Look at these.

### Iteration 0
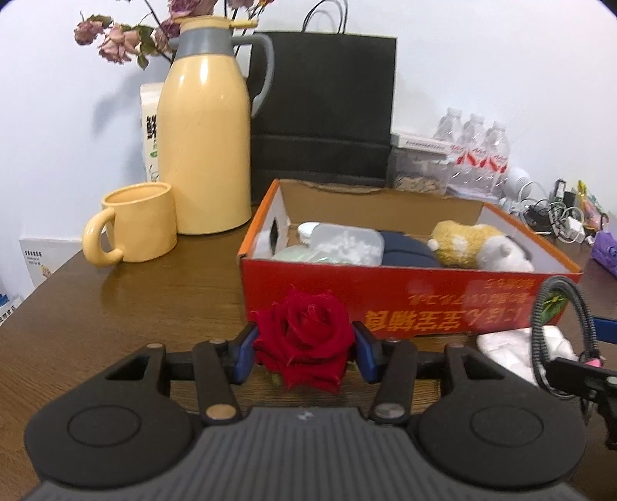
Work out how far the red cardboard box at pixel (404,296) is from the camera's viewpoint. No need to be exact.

0.19 m

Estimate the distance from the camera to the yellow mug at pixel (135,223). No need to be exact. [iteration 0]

0.28 m


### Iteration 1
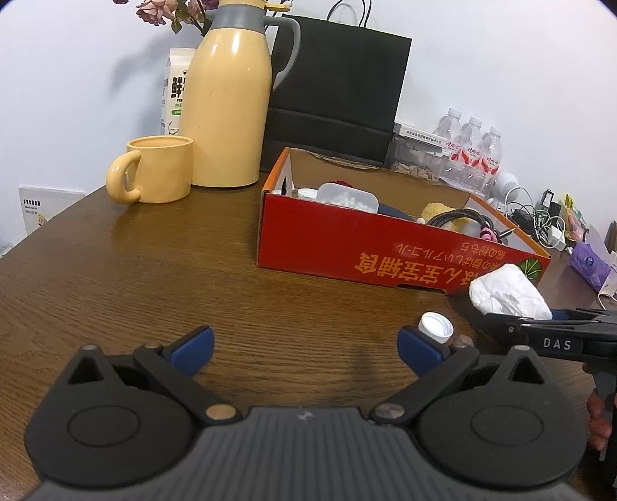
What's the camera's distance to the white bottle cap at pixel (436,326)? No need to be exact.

0.21 m

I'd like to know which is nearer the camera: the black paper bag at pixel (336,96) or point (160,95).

the black paper bag at pixel (336,96)

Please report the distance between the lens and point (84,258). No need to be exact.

0.21 m

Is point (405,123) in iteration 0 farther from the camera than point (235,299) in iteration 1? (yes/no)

yes

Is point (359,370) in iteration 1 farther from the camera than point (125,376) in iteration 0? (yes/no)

yes

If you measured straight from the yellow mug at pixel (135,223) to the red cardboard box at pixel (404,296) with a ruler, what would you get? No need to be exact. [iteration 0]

0.29 m

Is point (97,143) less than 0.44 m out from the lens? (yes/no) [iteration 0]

no

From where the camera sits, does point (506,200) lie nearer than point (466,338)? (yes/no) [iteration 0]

no

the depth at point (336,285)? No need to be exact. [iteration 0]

0.19 m

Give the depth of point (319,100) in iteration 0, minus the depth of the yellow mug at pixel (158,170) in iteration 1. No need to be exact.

0.12 m

